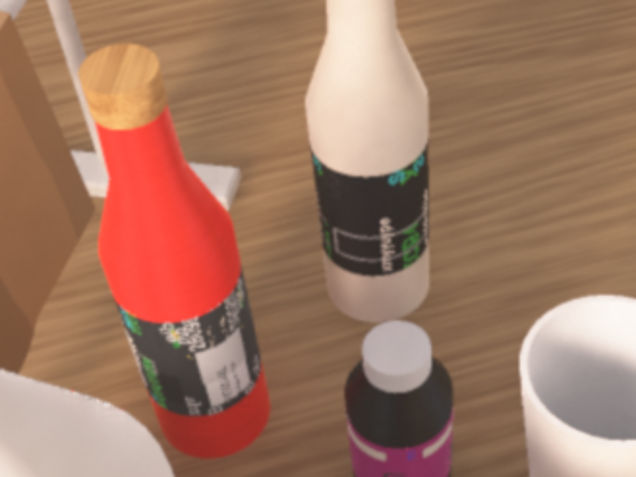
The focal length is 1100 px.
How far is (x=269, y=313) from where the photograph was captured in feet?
2.093

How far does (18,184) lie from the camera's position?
570 millimetres

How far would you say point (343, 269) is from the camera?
1.977 feet

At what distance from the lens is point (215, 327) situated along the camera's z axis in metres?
0.502

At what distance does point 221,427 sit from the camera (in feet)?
1.821

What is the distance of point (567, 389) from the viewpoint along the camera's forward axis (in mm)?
525

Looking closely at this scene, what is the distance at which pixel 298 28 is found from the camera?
2.686 feet
